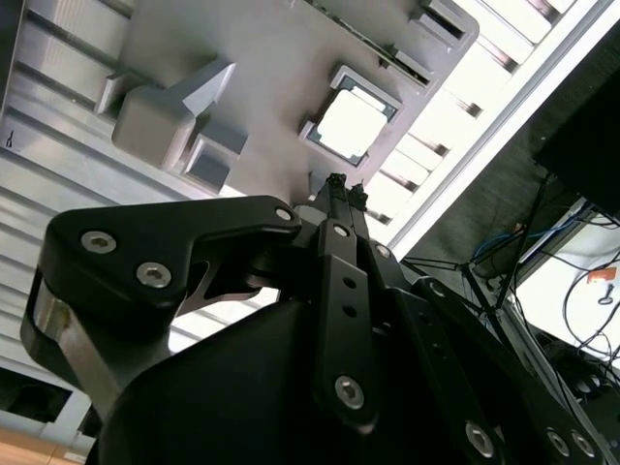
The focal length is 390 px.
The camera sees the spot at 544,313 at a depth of one hundred thirty-nine centimetres.
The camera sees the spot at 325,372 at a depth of six centimetres.
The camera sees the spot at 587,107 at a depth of one hundred twelve centimetres.
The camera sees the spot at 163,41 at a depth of twenty-eight centimetres.
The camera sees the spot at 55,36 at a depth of twenty-eight centimetres.
